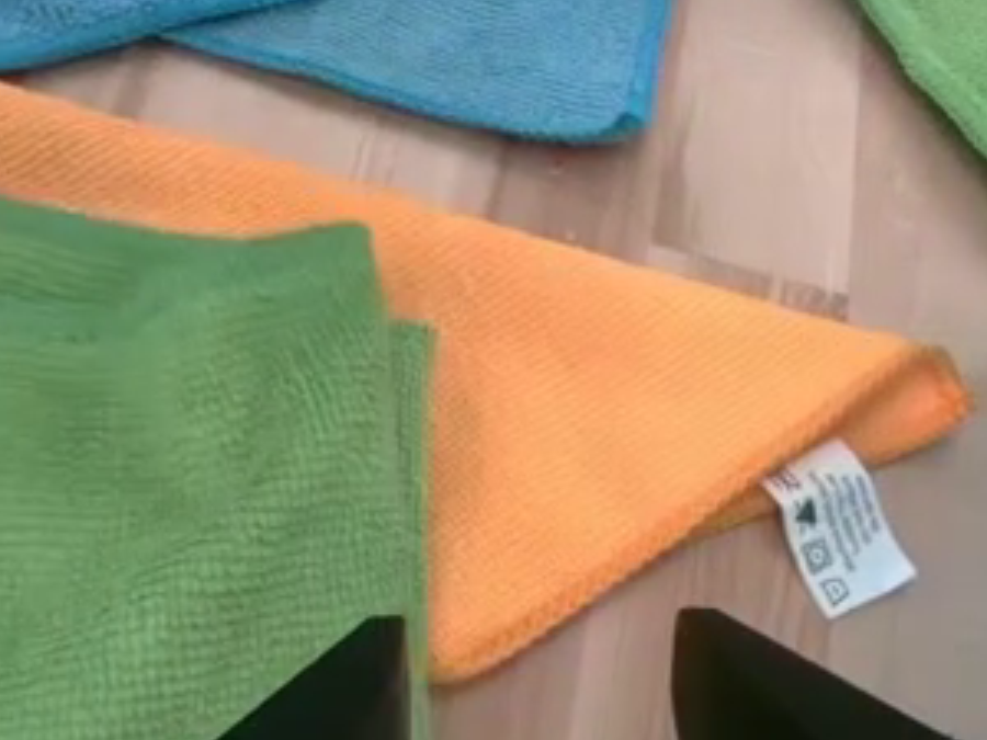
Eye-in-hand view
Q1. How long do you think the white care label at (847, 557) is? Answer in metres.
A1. 0.029 metres

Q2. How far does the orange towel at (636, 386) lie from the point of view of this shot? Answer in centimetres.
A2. 19.8 centimetres

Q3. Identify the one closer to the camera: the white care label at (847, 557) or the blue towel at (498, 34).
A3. the white care label

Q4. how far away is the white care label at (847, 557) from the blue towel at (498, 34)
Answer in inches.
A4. 5.4 inches

